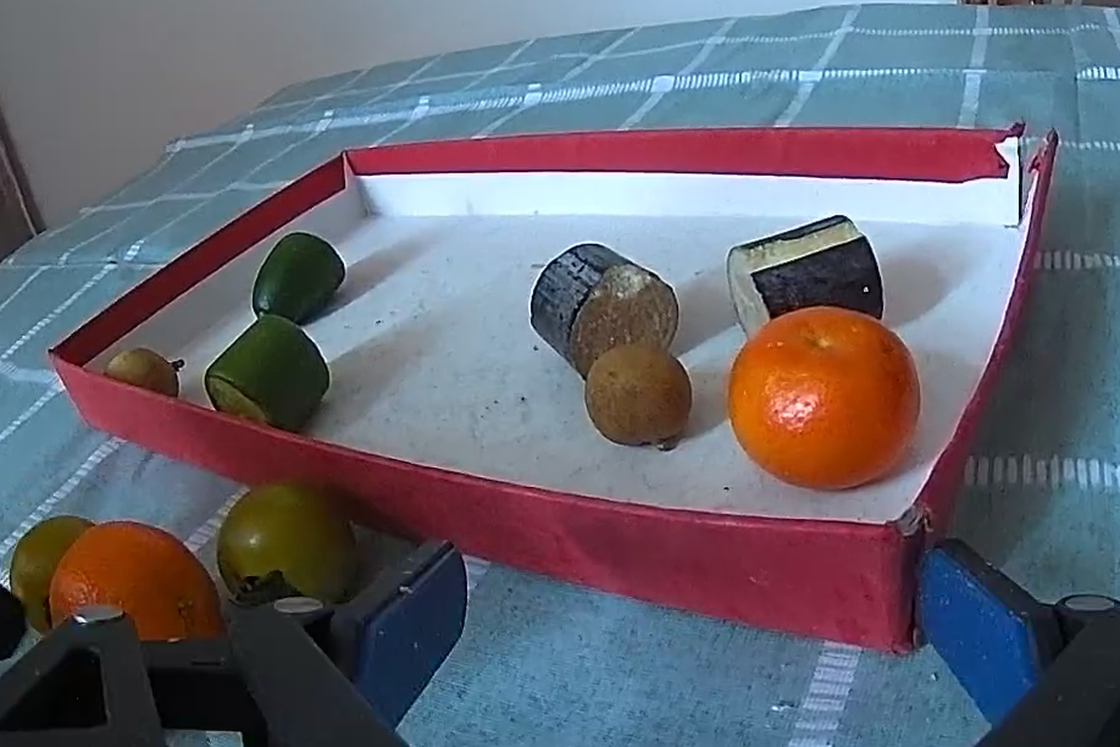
**Seen in the photo, is the brown round fruit @ (639, 386) positioned left or right of the red-walled tray @ (449, 425)? Return JSON.**
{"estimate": "right"}

**In comparison with the brown round fruit @ (639, 386), is the green round fruit @ (287, 529) positioned left or right in the photo? Return JSON.**
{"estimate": "left"}

**With the gripper fingers opening to 62 millimeters, is the brown round fruit @ (639, 386) narrow enough to fit between them? Return JSON.**
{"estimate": true}

**With respect to the picture, does the green round fruit @ (287, 529) head down or up to reach the brown round fruit @ (639, 386)? Return JSON.**
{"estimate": "up"}

